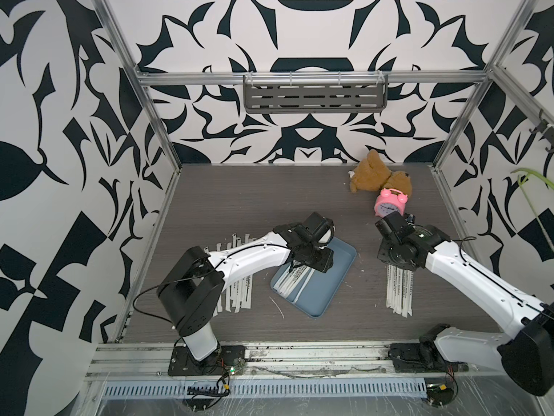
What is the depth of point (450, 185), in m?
1.20
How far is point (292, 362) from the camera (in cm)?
76.3
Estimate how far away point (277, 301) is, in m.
0.86
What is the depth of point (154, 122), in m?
1.06
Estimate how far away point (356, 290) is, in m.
0.89
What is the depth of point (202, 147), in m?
1.19
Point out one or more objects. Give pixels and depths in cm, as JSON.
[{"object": "brown teddy bear", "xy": [372, 174], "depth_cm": 107.6}, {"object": "white cable duct strip", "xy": [399, 386], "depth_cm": 72.1}]
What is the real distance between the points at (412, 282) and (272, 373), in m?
0.50
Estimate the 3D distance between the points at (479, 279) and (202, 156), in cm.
111.1
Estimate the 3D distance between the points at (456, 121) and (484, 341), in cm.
85.7
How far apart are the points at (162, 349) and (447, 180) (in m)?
1.25
